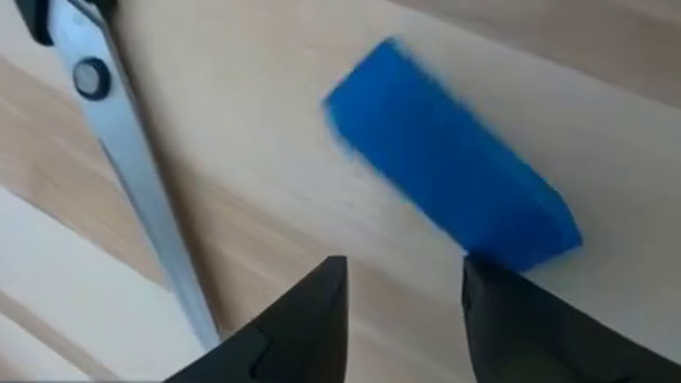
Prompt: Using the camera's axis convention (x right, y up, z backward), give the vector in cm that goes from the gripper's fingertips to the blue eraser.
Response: (0.9, 1.9, 0.3)

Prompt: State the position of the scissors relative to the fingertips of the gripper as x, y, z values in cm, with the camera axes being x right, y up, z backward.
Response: (-7.6, 4.7, -2.2)

